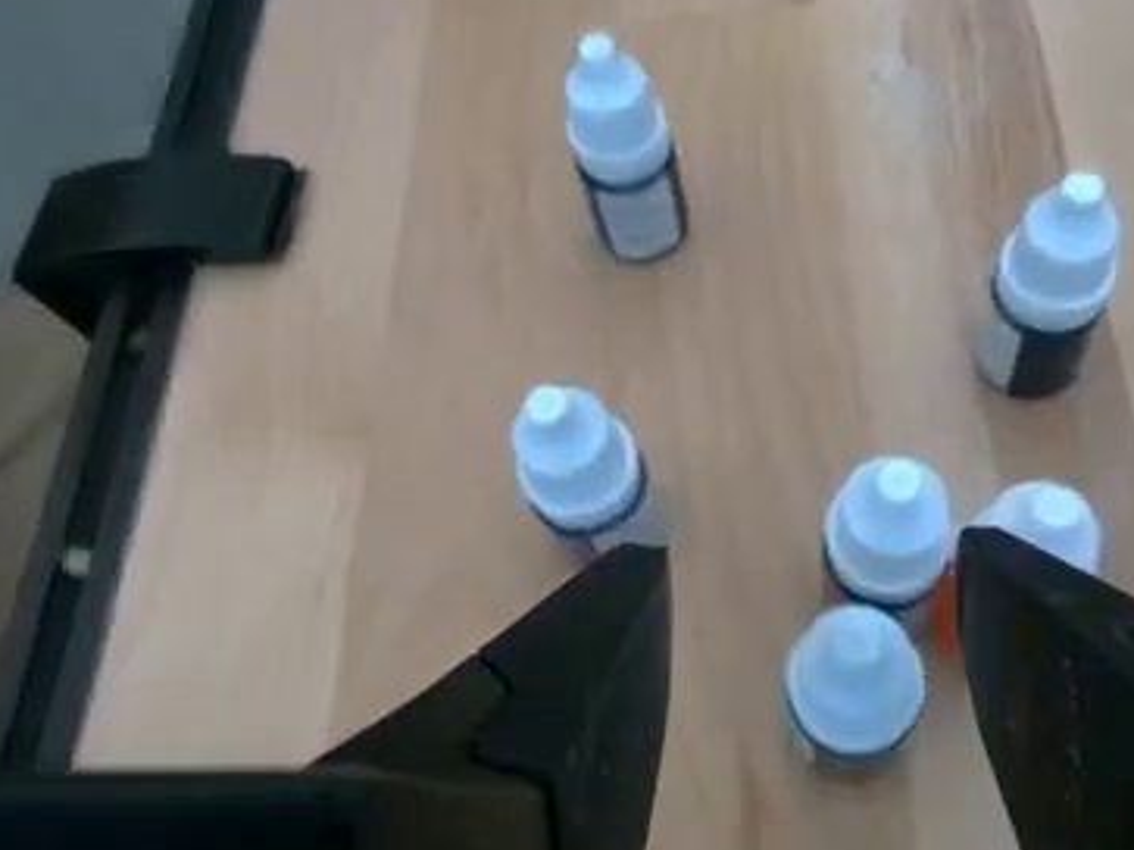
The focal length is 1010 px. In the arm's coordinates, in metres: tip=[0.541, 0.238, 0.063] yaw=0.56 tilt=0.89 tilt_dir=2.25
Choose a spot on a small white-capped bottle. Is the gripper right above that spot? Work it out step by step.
Small white-capped bottle: at (623, 139)
Where the gripper would land: (829, 620)
Offset right in the picture ≈ -0.031 m
Offset up in the picture ≈ 0.088 m
Picture right, in the arm's axes = (cos(yaw), sin(yaw)) = (cos(0.56), sin(0.56)) = (0.847, 0.531)
Picture up, in the arm's axes = (-sin(yaw), cos(yaw)) = (-0.531, 0.847)
Move = offset right * picture right + offset up * picture up = -0.031 * (0.847, 0.531) + 0.088 * (-0.531, 0.847) = (-0.073, 0.058) m
Target = tip + move = (0.541, 0.238) + (-0.073, 0.058) = (0.468, 0.296) m
Distance to move = sqrt((-0.073)^2 + 0.058^2) = 0.093 m
Lined up (within 0.02 m)? 0.093 >= 0.02, so no
